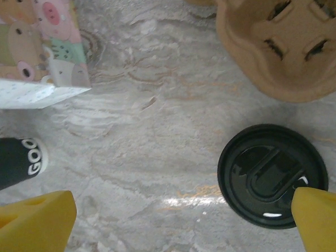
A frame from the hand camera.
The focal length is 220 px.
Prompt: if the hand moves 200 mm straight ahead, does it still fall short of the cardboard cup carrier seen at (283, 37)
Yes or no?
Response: No.

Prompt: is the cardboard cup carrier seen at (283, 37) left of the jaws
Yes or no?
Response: No.

